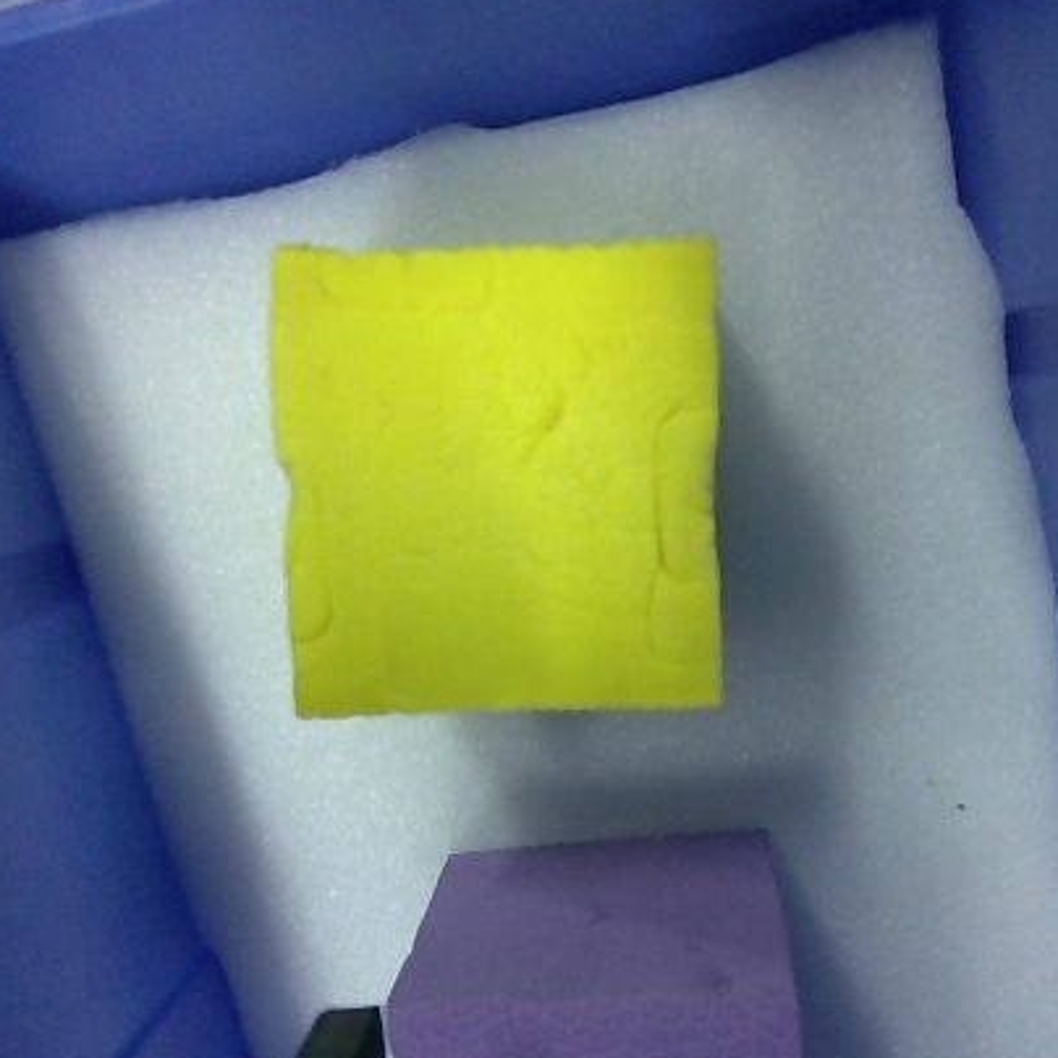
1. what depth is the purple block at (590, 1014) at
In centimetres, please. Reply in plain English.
From the viewpoint of this photo, the purple block at (590, 1014) is 17.5 centimetres away.
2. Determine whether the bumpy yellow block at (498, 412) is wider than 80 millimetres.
no
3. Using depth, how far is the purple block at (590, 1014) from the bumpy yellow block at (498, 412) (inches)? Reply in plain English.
As the crow flies, the purple block at (590, 1014) to the bumpy yellow block at (498, 412) is 3.4 inches.
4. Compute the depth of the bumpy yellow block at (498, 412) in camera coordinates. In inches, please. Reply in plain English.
The bumpy yellow block at (498, 412) appears at a camera distance of 6.2 inches.
